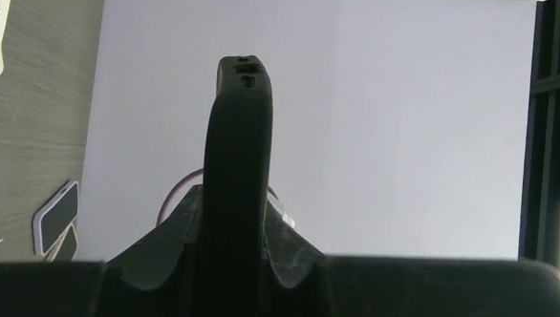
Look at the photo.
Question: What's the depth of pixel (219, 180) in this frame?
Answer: Around 8.4 centimeters.

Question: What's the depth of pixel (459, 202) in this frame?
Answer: Around 92.5 centimeters.

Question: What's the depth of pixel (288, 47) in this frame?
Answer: Around 87.9 centimeters.

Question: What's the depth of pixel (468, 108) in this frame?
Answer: Around 93.2 centimeters.

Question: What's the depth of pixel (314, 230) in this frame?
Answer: Around 88.2 centimeters.

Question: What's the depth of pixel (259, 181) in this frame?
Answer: Around 8.6 centimeters.

